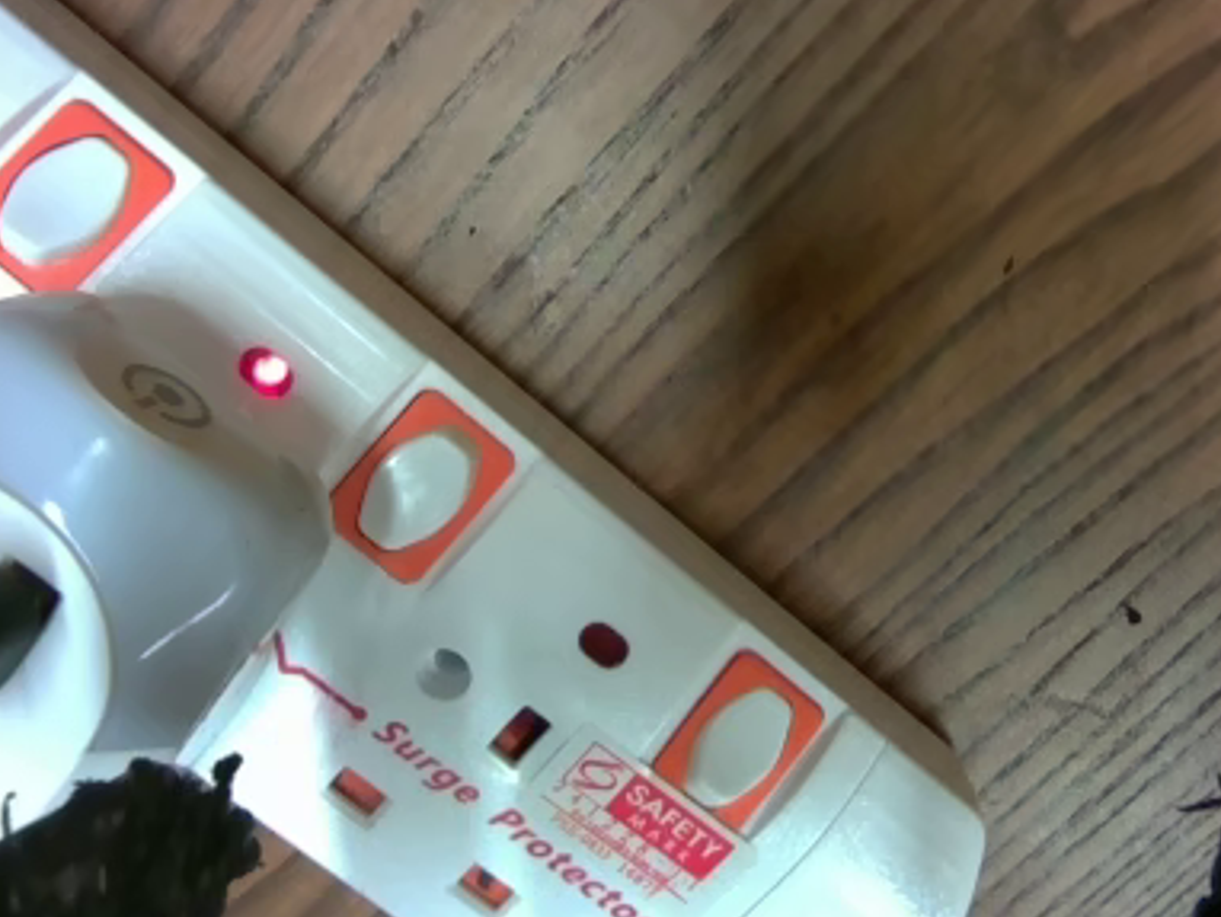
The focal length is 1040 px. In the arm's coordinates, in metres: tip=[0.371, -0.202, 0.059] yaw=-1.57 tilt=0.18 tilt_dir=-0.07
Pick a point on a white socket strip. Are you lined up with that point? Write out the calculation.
White socket strip: at (570, 752)
Spot straight below the gripper: (724, 616)
Offset right in the picture ≈ -0.021 m
Offset up in the picture ≈ -0.018 m
Picture right, in the arm's axes = (cos(yaw), sin(yaw)) = (cos(-1.57), sin(-1.57)) = (0.001, -1.000)
Picture up, in the arm's axes = (-sin(yaw), cos(yaw)) = (1.000, 0.001)
Move = offset right × picture right + offset up × picture up = -0.021 × (0.001, -1.000) + (-0.018) × (1.000, 0.001) = (-0.018, 0.021) m
New position = tip + move = (0.371, -0.202) + (-0.018, 0.021) = (0.353, -0.181) m
Distance to move = √((-0.018)² + 0.021²) = 0.028 m
Lined up (within 0.02 m)? 0.028 ≥ 0.02, so no
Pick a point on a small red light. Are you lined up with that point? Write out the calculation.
Small red light: at (266, 369)
Spot straight below the gripper: (724, 616)
Offset right in the picture ≈ -0.058 m
Offset up in the picture ≈ 0.034 m
Picture right, in the arm's axes = (cos(yaw), sin(yaw)) = (cos(-1.57), sin(-1.57)) = (0.001, -1.000)
Picture up, in the arm's axes = (-sin(yaw), cos(yaw)) = (1.000, 0.001)
Move = offset right × picture right + offset up × picture up = -0.058 × (0.001, -1.000) + 0.034 × (1.000, 0.001) = (0.034, 0.058) m
New position = tip + move = (0.371, -0.202) + (0.034, 0.058) = (0.405, -0.144) m
Distance to move = √(0.034² + 0.058²) = 0.067 m
Lined up (within 0.02 m)? 0.067 ≥ 0.02, so no
